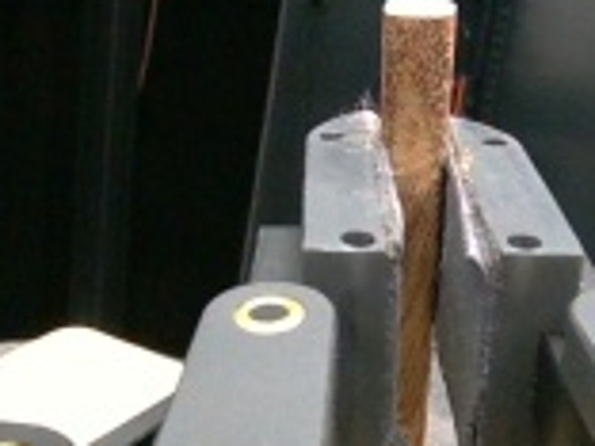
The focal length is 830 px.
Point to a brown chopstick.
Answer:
(410, 276)

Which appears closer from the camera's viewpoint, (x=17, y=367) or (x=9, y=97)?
(x=17, y=367)

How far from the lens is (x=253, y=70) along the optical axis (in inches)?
58.65

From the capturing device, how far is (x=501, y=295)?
0.078 m

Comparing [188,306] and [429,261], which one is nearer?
[429,261]

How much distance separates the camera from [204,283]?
167.4cm

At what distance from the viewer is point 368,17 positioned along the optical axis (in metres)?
1.561

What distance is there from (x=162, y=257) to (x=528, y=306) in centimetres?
164.2

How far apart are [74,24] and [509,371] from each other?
1.514 m

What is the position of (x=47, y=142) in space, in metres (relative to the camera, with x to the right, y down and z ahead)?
(-0.448, -0.147, 1.513)

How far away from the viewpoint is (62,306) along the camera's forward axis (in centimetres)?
166.2

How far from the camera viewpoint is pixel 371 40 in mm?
1569

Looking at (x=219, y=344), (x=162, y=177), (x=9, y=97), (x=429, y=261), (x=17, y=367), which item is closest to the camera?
(x=219, y=344)

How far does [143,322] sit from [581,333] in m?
1.732

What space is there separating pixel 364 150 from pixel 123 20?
1456 mm

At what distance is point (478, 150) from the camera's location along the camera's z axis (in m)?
0.098

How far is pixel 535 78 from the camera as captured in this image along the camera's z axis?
1.866 meters

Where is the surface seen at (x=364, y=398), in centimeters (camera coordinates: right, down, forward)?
(0.7, 1.7, 8.3)
